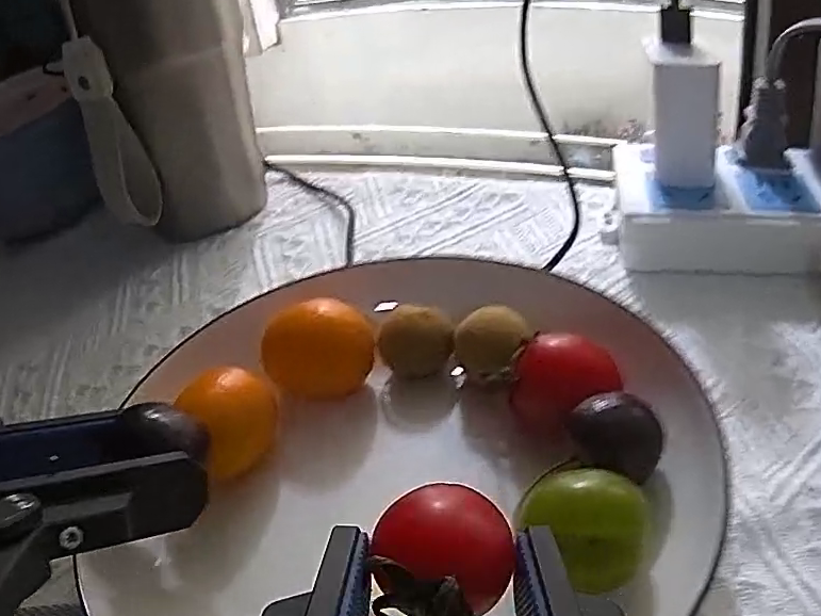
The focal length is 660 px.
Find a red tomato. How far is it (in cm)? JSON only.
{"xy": [557, 370], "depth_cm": 17.9}
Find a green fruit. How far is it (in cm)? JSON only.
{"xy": [593, 509], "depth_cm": 13.9}
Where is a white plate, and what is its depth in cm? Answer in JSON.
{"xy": [179, 600], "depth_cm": 16.0}
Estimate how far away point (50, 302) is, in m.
0.299
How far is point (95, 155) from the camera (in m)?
0.273
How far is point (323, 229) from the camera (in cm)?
31.3
